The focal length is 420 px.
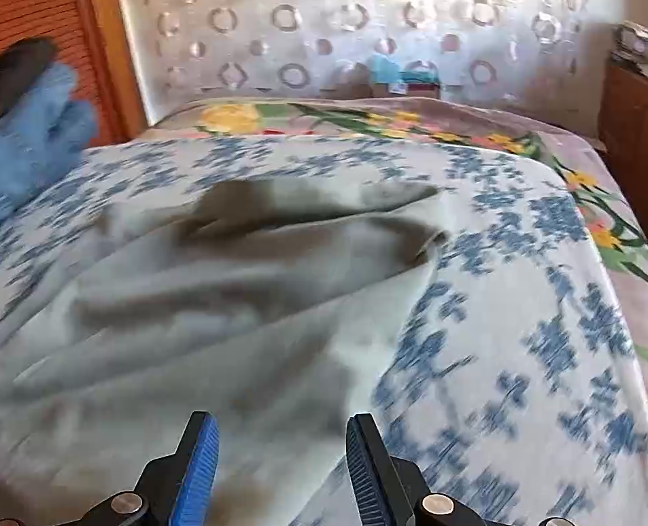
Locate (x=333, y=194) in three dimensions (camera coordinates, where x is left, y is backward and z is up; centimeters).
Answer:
(-0.6, -23.5, 3.9)

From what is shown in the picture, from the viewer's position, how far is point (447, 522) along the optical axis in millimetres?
66

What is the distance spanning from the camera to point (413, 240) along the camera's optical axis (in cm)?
20.8

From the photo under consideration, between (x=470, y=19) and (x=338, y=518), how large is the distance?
6.844 feet

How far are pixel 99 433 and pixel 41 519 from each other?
0.158 ft

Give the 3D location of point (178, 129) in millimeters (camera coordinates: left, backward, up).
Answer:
(450, -1248, 438)

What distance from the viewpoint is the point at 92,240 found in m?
0.28

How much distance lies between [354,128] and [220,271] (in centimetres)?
105.5

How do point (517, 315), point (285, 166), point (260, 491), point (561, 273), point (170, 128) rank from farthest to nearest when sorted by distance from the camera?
point (170, 128)
point (285, 166)
point (561, 273)
point (517, 315)
point (260, 491)

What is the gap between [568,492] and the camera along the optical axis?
0.13 meters

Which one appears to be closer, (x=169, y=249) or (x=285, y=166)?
(x=169, y=249)

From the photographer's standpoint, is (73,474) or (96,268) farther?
(96,268)

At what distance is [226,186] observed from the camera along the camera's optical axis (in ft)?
0.81

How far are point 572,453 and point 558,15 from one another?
82.44 inches

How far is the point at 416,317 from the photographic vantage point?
0.703 feet

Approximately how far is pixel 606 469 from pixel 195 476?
169 mm

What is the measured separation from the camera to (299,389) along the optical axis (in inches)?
6.43

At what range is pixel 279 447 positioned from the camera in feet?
0.50

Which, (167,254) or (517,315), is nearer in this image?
(517,315)

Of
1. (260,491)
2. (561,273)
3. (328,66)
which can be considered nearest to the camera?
(260,491)

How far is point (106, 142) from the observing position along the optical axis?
1.27 m

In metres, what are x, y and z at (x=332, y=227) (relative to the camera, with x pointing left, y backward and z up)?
(-0.005, -0.216, 0.018)

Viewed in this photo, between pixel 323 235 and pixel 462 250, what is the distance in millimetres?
99
